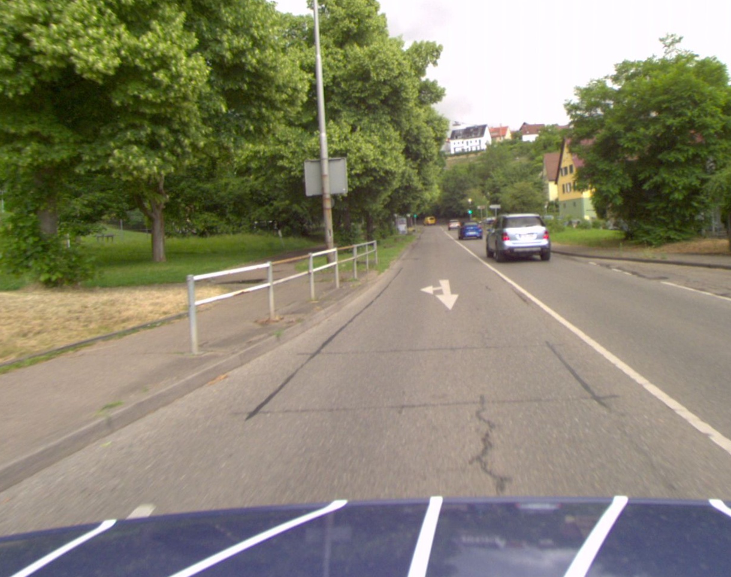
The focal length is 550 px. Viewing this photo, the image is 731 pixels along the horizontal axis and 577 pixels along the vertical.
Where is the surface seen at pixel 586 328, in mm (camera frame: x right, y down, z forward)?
(3332, 596, 7867)

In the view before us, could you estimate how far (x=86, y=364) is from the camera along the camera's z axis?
7.20 m

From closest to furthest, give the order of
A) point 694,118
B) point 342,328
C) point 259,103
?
point 342,328 → point 259,103 → point 694,118

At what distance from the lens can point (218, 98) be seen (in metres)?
10.4

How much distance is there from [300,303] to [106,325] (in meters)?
3.46

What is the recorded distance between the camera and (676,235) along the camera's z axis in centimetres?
1775

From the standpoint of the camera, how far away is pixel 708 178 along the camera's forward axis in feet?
52.6

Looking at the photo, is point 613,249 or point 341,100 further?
point 341,100

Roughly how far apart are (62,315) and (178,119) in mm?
3763

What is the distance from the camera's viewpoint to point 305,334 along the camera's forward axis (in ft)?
27.7

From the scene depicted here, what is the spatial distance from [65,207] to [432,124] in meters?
27.4

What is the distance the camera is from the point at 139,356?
7487 millimetres

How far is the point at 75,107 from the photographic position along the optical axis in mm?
11747

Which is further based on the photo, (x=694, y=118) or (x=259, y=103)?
(x=694, y=118)

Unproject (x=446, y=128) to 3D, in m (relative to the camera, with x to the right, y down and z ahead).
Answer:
(5.73, -10.98, 36.17)

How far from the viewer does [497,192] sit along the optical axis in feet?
210

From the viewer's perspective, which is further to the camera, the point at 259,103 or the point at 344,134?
the point at 344,134

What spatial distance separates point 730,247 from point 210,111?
51.0 ft

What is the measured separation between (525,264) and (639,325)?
37.0ft

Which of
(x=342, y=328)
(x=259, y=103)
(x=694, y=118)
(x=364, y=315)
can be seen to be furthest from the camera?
(x=694, y=118)

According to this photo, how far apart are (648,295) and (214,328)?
324 inches

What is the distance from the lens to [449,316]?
31.3ft

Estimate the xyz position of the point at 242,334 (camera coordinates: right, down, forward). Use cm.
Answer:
(-172, 64, 849)
